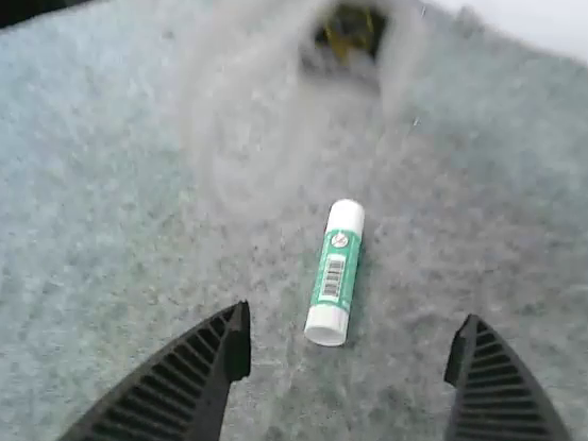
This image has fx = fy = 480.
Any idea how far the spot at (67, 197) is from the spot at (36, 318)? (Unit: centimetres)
9.3 centimeters
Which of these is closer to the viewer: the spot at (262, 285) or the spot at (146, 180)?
The spot at (262, 285)
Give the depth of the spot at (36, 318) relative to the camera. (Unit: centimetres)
26.5 centimeters
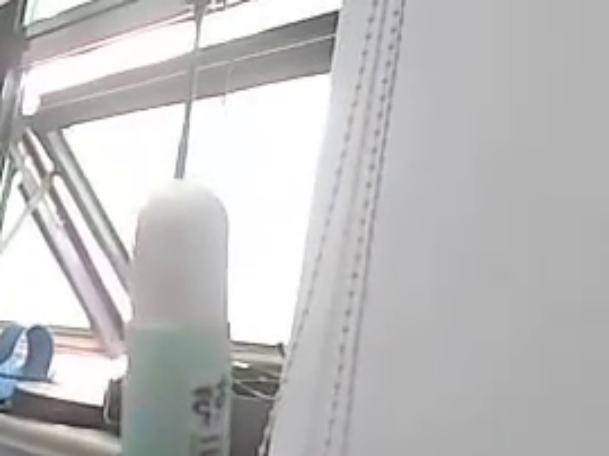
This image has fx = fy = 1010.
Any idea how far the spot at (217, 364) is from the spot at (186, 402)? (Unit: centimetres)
0.6 centimeters
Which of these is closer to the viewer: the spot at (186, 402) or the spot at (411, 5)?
The spot at (186, 402)
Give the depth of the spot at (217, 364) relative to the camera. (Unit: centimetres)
12.3 centimeters
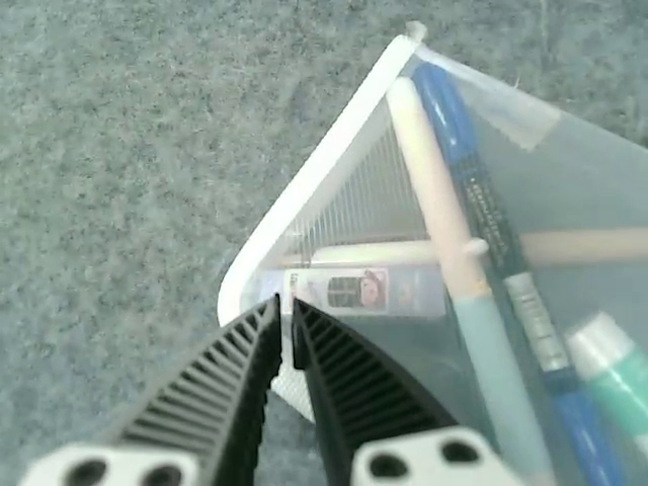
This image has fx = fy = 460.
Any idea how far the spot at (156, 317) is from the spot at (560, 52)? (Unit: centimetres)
18.7 centimeters
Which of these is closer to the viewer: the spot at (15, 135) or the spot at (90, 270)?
The spot at (90, 270)
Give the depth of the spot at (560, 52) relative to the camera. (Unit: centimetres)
17.6 centimeters
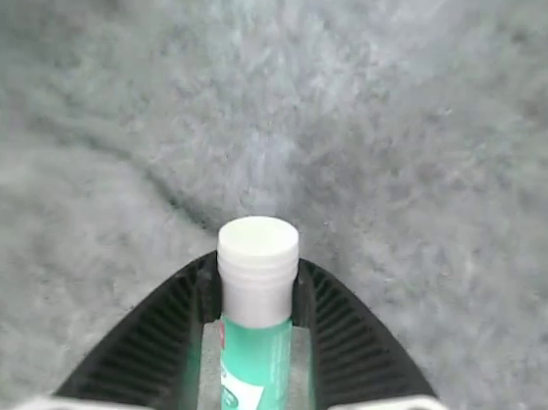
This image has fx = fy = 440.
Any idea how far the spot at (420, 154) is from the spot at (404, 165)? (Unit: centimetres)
0.6 centimeters
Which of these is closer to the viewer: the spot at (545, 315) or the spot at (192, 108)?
The spot at (192, 108)
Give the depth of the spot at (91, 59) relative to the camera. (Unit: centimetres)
13.6 centimeters
